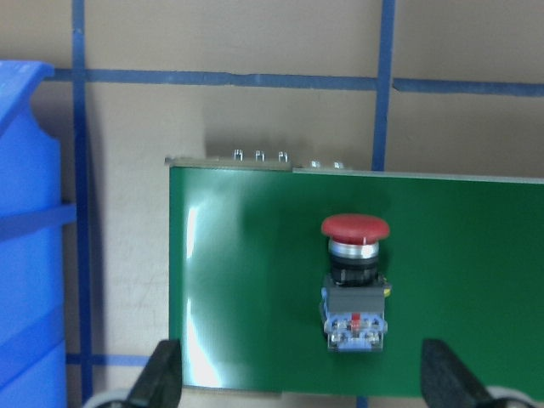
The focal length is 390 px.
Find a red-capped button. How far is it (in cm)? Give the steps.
Pixel: (346, 229)
Edges: (321, 229), (388, 229)
Size in pixels = 388 − 321 = 67 px
Actual size ≈ 4.2 cm
Depth = focal length × actual size ÷ size in pixels = 390 × 4.2 ÷ 67 = 24.4 cm
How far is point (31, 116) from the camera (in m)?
0.274
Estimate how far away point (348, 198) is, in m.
0.251
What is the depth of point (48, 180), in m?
0.299
